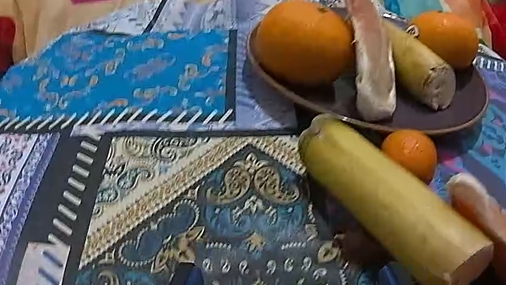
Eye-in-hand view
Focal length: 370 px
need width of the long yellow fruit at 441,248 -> around 3.2 cm
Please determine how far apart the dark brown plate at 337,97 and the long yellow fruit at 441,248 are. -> around 14.4 cm
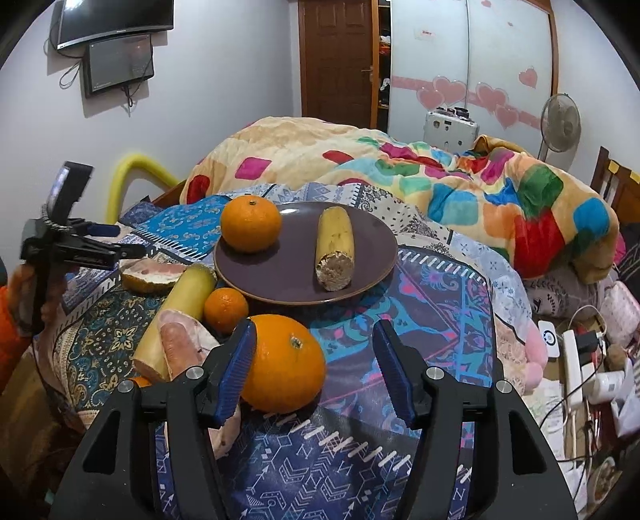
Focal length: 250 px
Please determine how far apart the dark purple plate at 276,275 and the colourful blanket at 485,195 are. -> around 56.2 cm
